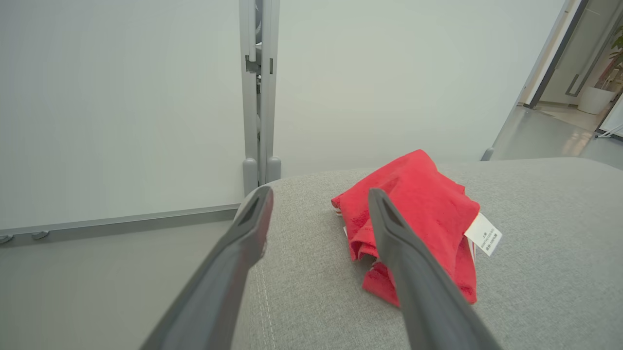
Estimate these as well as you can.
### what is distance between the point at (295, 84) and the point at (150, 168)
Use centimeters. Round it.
41

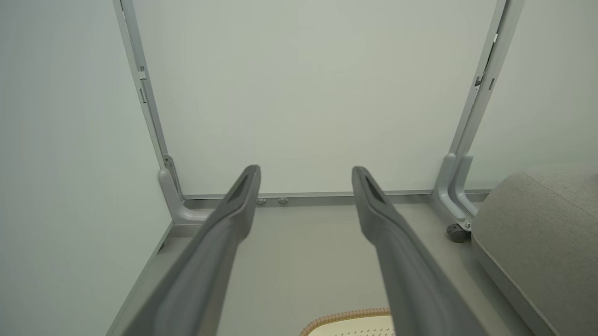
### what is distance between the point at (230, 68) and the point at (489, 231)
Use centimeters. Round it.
75

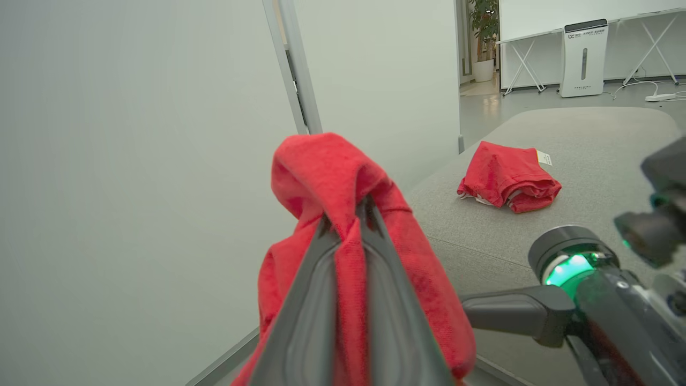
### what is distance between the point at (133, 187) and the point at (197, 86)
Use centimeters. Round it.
22

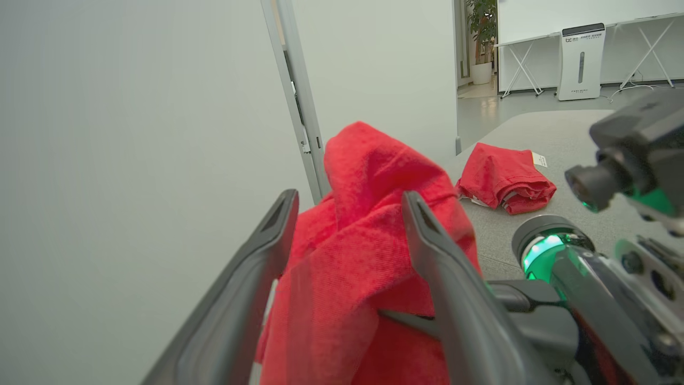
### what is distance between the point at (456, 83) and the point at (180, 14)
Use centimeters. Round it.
113

